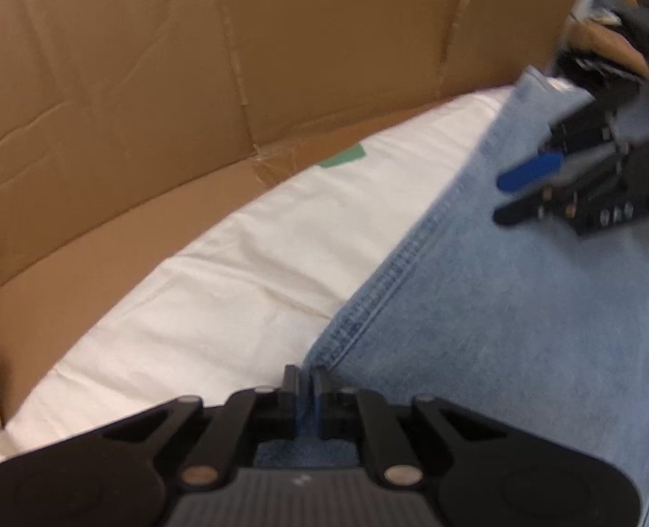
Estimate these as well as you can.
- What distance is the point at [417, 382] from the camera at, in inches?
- Around 5.7 in.
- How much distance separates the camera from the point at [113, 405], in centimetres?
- Around 13.8 cm.
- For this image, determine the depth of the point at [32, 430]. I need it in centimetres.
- Around 12.2 cm.
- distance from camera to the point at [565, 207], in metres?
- Around 0.161 m.
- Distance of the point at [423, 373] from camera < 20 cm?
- Yes.
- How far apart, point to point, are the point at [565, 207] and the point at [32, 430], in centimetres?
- Around 33.3 cm.
